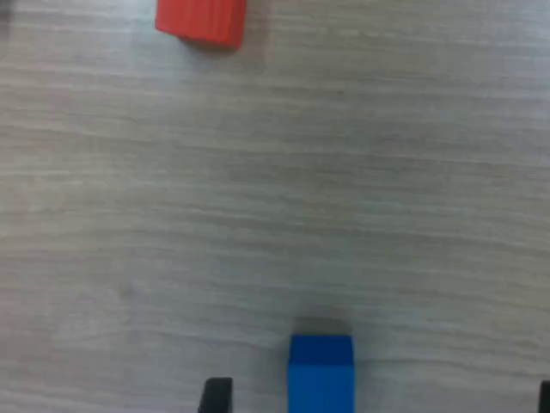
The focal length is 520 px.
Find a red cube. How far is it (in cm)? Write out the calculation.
Position in the image: (215, 21)
Opposite edges: (155, 24), (243, 24)
Size in pixels = 243 − 155 = 88 px
Actual size ≈ 3.1 cm
Depth = focal length × actual size / size in pixels = 520 × 3.1 / 88 = 18.3 cm
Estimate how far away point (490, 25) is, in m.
0.188
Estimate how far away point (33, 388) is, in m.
0.239
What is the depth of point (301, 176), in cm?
20.6
